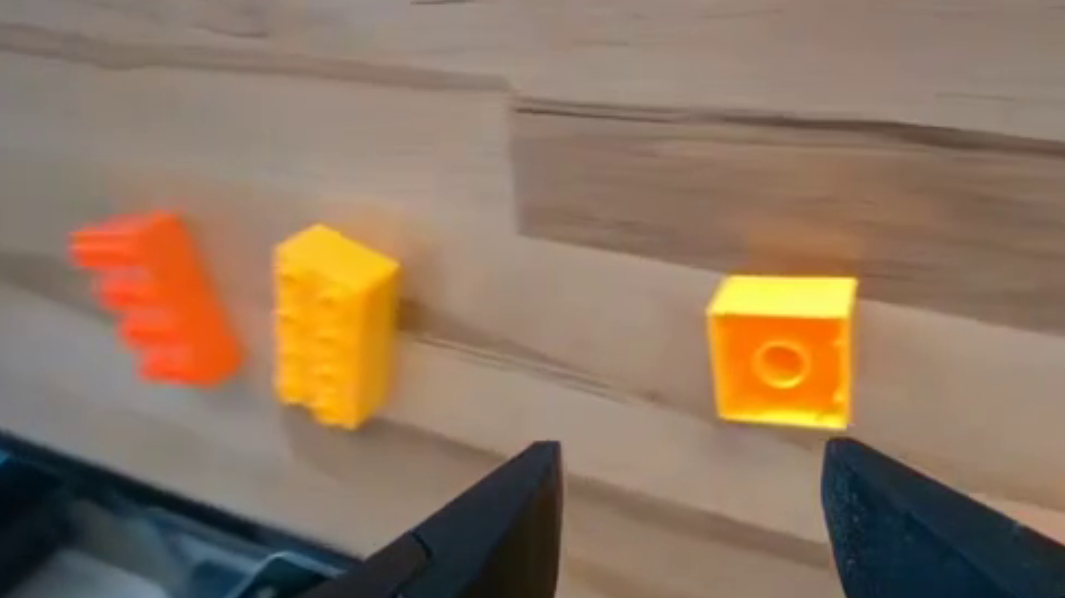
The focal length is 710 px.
Query: In this picture, how far from the camera is the small square orange single-stud brick near (784, 350)? Measure in inches. Answer in JSON.
Result: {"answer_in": 6.7}
Query: Determine whether the small square orange single-stud brick near (784, 350) is narrower than 0.79 inches. Answer in JSON.
Result: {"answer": false}
Query: Any idea how far the small square orange single-stud brick near (784, 350) is from the yellow rectangular brick near (332, 324)? Measure in inches. Answer in JSON.
Result: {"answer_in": 5.6}
